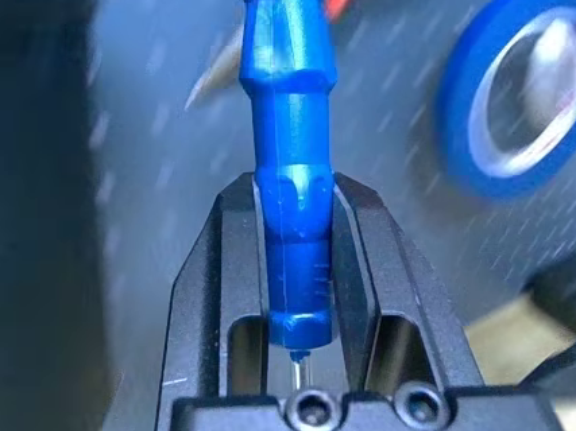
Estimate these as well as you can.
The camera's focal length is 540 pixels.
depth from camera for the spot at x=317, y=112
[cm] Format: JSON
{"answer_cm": 12.0}
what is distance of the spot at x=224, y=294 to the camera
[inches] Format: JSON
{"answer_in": 3.6}
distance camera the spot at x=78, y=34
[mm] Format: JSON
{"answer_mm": 179}
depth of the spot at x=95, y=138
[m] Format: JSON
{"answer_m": 0.201}
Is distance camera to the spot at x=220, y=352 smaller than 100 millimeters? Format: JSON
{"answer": true}
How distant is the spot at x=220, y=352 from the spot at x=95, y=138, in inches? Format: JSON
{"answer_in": 5.7}
